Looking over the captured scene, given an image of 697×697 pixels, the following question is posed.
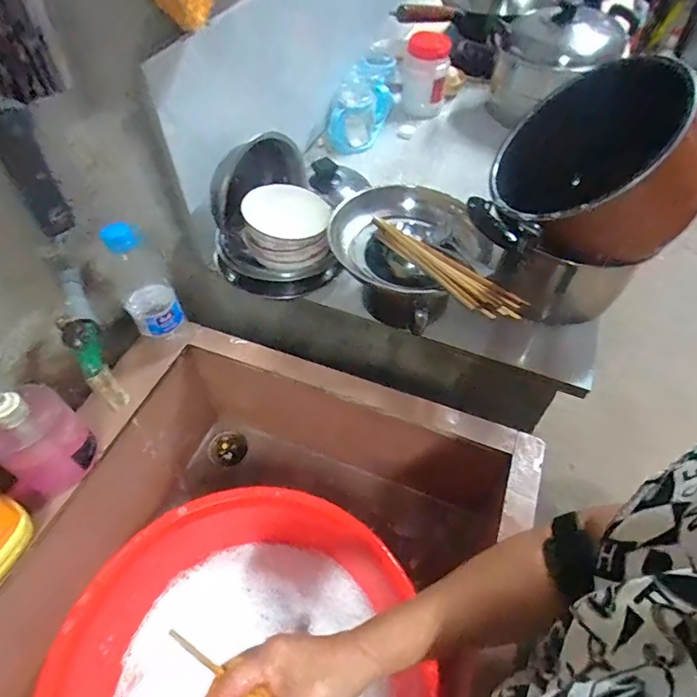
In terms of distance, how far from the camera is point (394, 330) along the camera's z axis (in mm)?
696

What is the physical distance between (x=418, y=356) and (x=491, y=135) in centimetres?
69.2

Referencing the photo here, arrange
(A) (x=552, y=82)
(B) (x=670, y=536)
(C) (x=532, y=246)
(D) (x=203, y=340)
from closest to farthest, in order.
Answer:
(B) (x=670, y=536) < (C) (x=532, y=246) < (D) (x=203, y=340) < (A) (x=552, y=82)

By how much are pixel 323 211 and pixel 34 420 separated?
455mm

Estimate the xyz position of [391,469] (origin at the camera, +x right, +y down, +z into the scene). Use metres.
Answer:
(0.067, 0.188, 0.730)

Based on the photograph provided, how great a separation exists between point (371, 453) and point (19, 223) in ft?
1.707

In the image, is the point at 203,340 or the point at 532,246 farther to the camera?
the point at 203,340

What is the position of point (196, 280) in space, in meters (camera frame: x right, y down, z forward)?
(-0.258, -0.115, 0.799)

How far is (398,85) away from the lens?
108.5cm

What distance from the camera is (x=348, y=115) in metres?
0.938

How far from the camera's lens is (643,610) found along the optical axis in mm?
220

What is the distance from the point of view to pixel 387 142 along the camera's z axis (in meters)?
1.019

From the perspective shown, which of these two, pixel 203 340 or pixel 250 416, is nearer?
pixel 203 340

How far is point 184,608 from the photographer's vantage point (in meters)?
0.621

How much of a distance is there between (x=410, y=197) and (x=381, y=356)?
24.9 cm

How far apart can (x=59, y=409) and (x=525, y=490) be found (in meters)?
0.528

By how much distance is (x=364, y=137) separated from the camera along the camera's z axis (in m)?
1.008

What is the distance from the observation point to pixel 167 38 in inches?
21.56

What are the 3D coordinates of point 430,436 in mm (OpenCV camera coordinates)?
(106, 113, 603)

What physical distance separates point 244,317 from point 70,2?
490mm

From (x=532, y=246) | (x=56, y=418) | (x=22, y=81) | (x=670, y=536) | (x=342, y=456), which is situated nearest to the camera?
(x=670, y=536)

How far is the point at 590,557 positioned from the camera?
326mm
